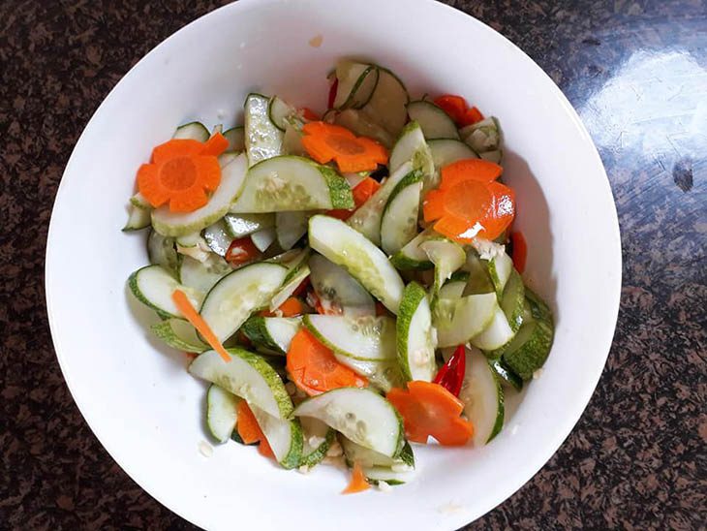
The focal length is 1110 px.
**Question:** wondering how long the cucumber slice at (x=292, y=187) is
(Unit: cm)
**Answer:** 4.0

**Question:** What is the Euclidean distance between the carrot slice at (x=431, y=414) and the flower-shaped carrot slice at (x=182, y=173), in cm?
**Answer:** 13.2

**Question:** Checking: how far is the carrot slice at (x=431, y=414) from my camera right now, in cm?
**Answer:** 42.1

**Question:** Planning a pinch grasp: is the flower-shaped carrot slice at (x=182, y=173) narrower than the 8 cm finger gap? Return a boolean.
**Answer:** True

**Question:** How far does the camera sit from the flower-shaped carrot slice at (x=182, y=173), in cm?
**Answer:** 42.7

